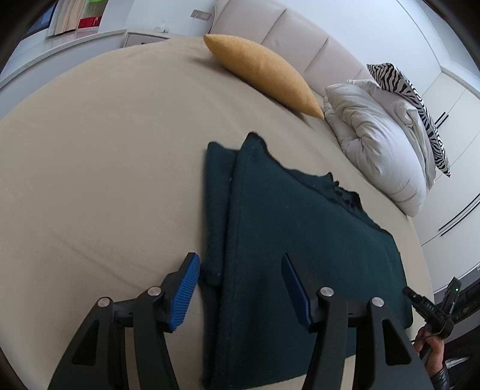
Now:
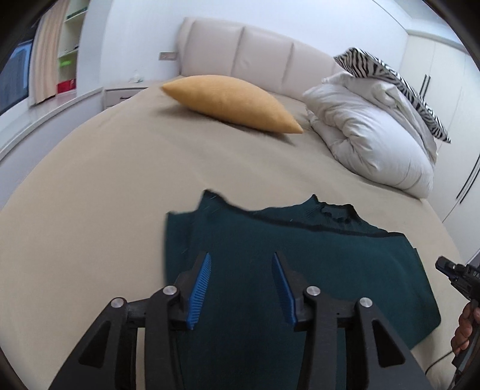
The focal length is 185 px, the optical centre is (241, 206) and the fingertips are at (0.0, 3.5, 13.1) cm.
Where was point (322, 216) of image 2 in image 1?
[334, 193]
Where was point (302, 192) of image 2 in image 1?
[319, 168]
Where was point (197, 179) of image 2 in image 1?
[234, 125]
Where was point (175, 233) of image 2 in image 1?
[219, 162]
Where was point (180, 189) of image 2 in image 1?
[218, 128]
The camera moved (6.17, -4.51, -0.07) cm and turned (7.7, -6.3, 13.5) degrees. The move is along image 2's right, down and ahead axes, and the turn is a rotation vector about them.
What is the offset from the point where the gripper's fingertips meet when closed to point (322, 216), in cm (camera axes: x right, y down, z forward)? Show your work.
Match in image 1: (334, 193)
Lens distortion: too large to triangulate
Depth ≈ 29.2 cm
Right of the camera ≈ 13.9 cm
Down from the camera ≈ 1.6 cm
Offset = (right, down, depth) - fingertips = (13.9, 1.6, 29.2) - (0.0, 3.5, 13.1) = (13.9, -1.9, 16.1) cm
If I closed now, would that point be between the fingertips? no
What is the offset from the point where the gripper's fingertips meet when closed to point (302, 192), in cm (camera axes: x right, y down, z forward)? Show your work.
Match in image 1: (319, 168)
Lens distortion: too large to triangulate
Depth ≈ 33.2 cm
Right of the camera ≈ 11.5 cm
Down from the camera ≈ -2.6 cm
Offset = (right, down, depth) - fingertips = (11.5, -2.6, 33.2) - (0.0, 3.5, 13.1) = (11.5, -6.1, 20.1) cm
If I closed now, would that point be between the fingertips? no
